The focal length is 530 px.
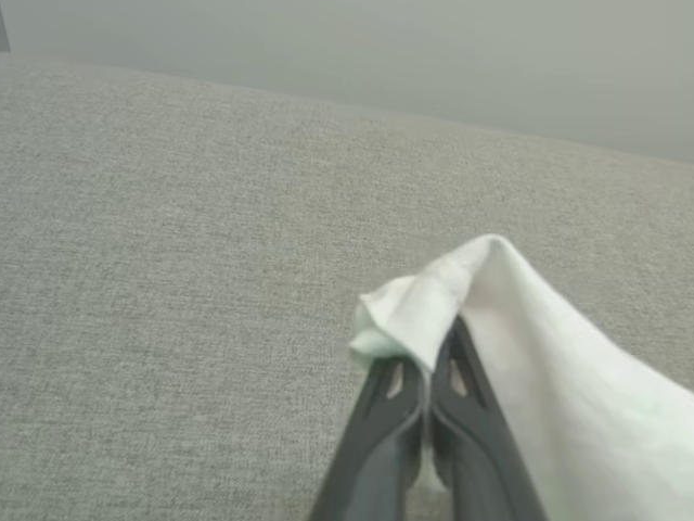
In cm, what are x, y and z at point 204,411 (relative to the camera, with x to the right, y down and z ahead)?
(-4.7, 5.0, 17.8)

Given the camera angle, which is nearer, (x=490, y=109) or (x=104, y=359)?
(x=104, y=359)

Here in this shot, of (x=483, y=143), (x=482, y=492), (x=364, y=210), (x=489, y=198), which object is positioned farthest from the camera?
(x=483, y=143)

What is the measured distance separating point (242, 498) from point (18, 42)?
0.656 m

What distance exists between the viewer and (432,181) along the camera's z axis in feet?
1.022

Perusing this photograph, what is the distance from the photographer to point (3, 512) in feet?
0.490

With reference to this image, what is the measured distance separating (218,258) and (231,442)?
8.7cm

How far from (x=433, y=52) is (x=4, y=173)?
474 millimetres

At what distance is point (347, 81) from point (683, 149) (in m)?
0.449

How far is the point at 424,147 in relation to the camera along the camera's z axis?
0.355 meters

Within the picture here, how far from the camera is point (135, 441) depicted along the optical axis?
16.9 centimetres

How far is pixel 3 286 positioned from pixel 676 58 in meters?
0.689

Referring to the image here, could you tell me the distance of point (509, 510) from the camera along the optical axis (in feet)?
0.201

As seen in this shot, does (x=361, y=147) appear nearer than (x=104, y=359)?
No

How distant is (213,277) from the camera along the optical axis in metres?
0.225

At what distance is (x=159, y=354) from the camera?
0.194 meters

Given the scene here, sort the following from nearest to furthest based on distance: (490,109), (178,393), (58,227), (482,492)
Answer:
(482,492) → (178,393) → (58,227) → (490,109)

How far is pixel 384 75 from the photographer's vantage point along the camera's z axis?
629mm

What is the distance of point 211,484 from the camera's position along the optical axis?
0.161 m

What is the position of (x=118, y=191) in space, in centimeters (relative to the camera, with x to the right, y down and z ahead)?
(-10.5, -3.2, 26.1)

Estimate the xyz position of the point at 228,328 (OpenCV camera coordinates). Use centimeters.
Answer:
(-4.4, 2.6, 20.5)

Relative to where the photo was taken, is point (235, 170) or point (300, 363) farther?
point (235, 170)

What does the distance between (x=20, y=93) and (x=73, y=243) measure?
15.9 cm
